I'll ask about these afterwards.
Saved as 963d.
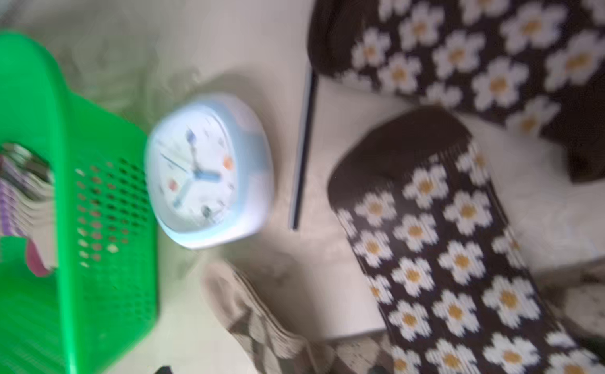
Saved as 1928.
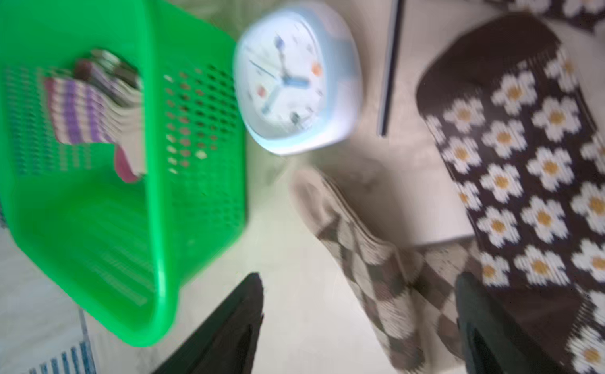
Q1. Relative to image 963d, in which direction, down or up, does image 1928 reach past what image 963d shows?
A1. down

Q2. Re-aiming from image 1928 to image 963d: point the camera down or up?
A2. up

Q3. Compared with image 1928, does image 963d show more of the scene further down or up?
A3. up

